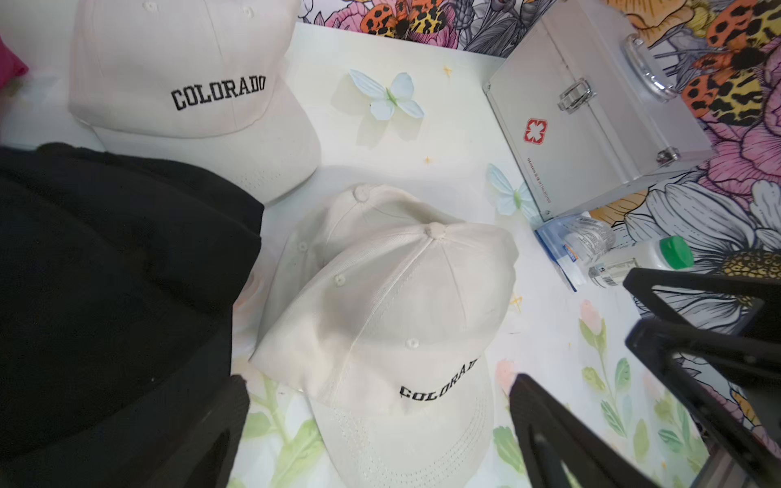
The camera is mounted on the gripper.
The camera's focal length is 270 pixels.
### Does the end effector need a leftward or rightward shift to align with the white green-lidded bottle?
right

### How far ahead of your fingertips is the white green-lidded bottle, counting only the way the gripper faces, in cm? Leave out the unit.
24.2

